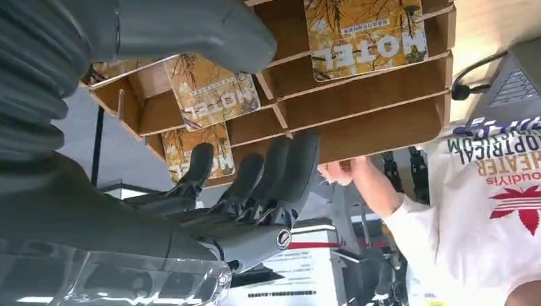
The camera's distance to pixel (175, 161) comes out to 222 millimeters.
From the look of it, the large card near (365, 28) is 147 millimeters from the camera.
Comparing how far the tilted card near (212, 91) and pixel (464, 109) are from the camera, the farther is pixel (464, 109).
Measured in 3D, the distance from the tilted card near (212, 91) to the large card near (365, 28) is 93 millimeters.
Pixel (502, 40) lies at roughly 327 millimeters from the camera.
From where the picture was taken, pixel (501, 270) is about 687 millimeters away.
